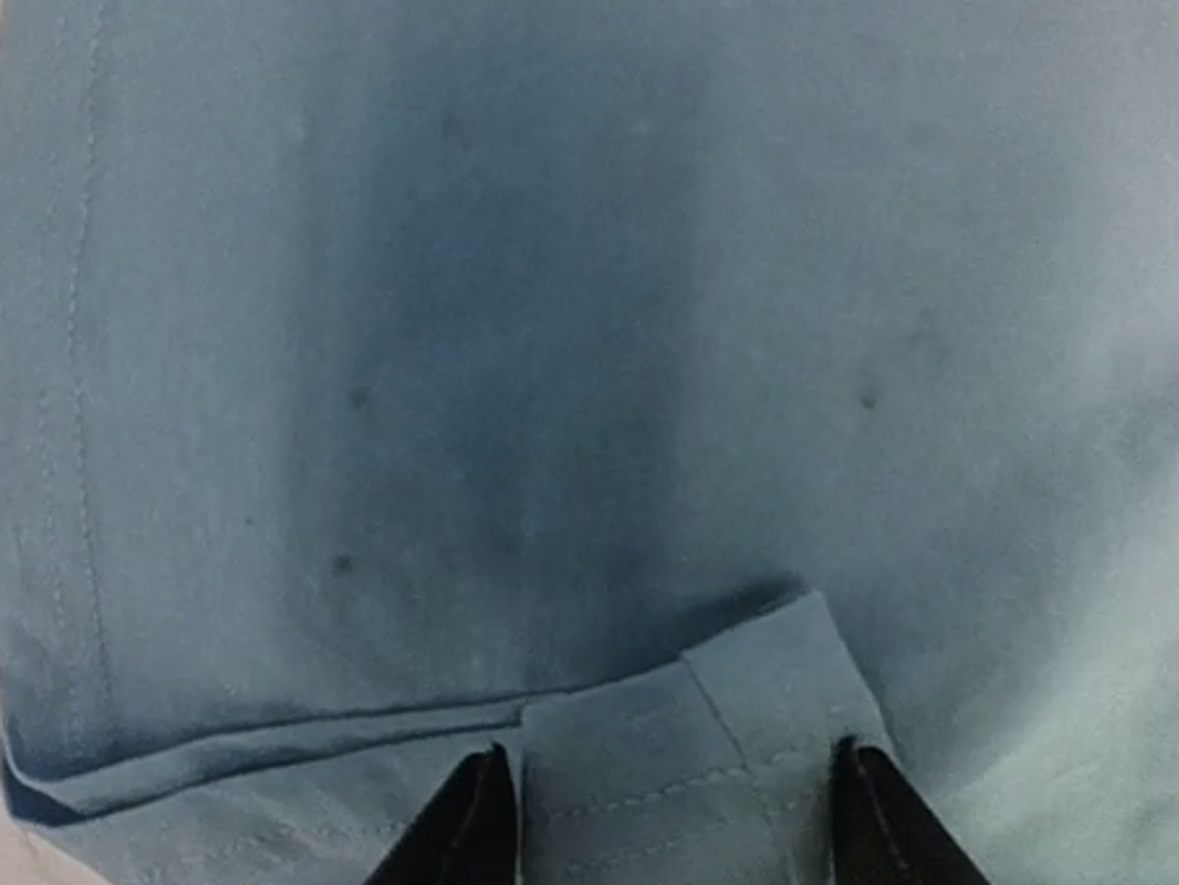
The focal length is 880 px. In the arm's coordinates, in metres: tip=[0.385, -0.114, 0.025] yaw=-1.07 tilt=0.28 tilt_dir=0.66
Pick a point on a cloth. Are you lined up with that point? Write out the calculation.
Cloth: pixel (698, 240)
Spot straight below the gripper: (675, 794)
Gap right in the image ≈ 0.003 m
Gap up in the image ≈ 0.062 m
Image right, in the arm's axes = (cos(yaw), sin(yaw)) = (cos(-1.07), sin(-1.07)) = (0.480, -0.877)
Image up, in the arm's axes = (-sin(yaw), cos(yaw)) = (0.877, 0.480)
Move = gap right * image right + gap up * image up = 0.003 * (0.480, -0.877) + 0.062 * (0.877, 0.480) = (0.056, 0.027) m
New position = tip + move = (0.385, -0.114) + (0.056, 0.027) = (0.441, -0.087) m
Length of the move = sqrt(0.056^2 + 0.027^2) = 0.062 m
Lined up (within 0.02 m)? 0.062 >= 0.02, so no
